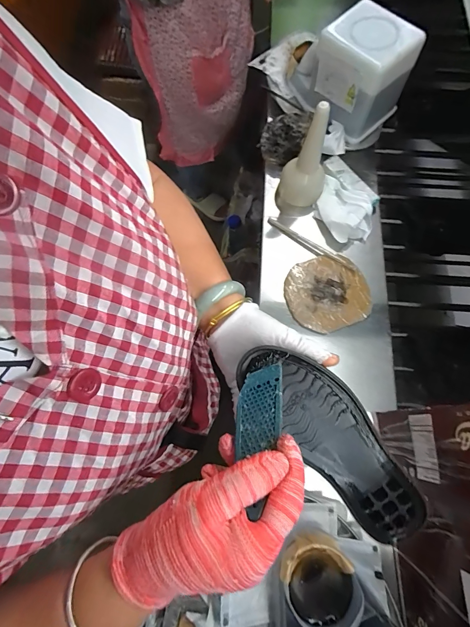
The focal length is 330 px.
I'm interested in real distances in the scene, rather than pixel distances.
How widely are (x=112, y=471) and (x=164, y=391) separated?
7.0 centimetres

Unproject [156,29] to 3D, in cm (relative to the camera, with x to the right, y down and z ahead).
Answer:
(-17.6, -63.6, 73.1)

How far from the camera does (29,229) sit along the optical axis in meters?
0.196

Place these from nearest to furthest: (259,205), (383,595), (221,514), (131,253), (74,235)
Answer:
(221,514) < (74,235) < (131,253) < (383,595) < (259,205)

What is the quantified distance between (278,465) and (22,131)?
24.6 cm

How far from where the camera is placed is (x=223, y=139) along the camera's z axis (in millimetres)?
1090

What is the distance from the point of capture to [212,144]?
3.518ft

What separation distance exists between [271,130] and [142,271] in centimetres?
55.3

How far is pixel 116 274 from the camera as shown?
0.775 feet

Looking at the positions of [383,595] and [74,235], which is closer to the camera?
[74,235]

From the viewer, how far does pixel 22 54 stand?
0.597 feet

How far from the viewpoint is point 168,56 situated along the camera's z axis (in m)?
0.780

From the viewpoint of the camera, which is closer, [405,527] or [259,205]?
[405,527]

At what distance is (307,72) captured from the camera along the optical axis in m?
0.705

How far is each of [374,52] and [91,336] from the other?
26.50 inches

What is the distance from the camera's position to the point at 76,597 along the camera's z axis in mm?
211

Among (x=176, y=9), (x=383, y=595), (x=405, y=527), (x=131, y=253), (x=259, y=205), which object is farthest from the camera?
(x=259, y=205)

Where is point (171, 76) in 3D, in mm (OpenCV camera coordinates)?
(-160, -595, 822)

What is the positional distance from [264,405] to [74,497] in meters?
0.150

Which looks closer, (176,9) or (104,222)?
(104,222)

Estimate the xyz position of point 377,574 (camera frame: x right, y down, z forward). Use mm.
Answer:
(192, 353, 441)

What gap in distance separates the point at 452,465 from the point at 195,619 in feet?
1.264

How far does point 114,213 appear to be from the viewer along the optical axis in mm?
229
